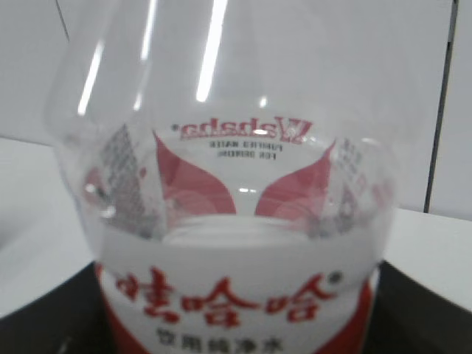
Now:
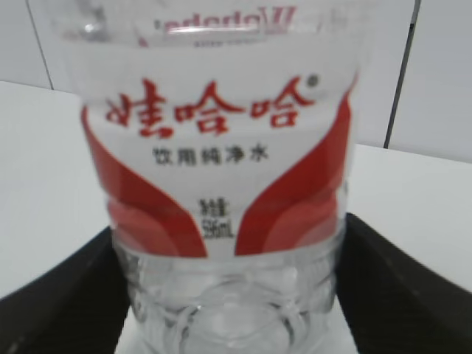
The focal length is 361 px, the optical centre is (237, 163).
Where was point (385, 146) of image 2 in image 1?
[425, 210]
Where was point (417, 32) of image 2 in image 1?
[449, 109]
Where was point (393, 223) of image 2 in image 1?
hidden
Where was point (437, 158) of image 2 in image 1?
out of view
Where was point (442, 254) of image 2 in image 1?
out of view
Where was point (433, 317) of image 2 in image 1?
on the gripper
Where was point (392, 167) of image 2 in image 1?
[433, 236]
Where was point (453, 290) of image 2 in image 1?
on the gripper
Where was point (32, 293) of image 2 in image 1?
on the gripper
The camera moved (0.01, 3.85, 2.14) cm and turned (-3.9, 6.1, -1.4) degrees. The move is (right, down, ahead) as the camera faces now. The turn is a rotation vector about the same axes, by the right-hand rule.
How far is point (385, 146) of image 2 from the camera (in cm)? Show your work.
Match in image 1: (425, 210)
Lens distortion: small
Corrected for the turn = (425, 210) rotated by (3.9, -6.1, 1.4) degrees = (377, 187)
Shift in y = 187 - 146 = 41 px
Pixels from centre = 187 - 163 = 24 px
Depth = (focal length * move down - pixels from centre * move ahead) / shift = (361 * 3.85 - 24 * 2.14) / 41 = (1389.85 - 51.36) / 41 = 1338.49 / 41 = 32.6 cm
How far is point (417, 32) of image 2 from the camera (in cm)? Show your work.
Match in image 1: (449, 109)
Lens distortion: small
Corrected for the turn = (449, 109) rotated by (3.9, -6.1, 1.4) degrees = (404, 92)
Shift in y = 92 - 32 = 60 px
Pixels from centre = 92 - 163 = -71 px
Depth = (focal length * move down - pixels from centre * move ahead) / shift = (361 * 3.85 - (-71) * 2.14) / 60 = (1389.85 - (-151.94)) / 60 = 1541.79 / 60 = 25.7 cm
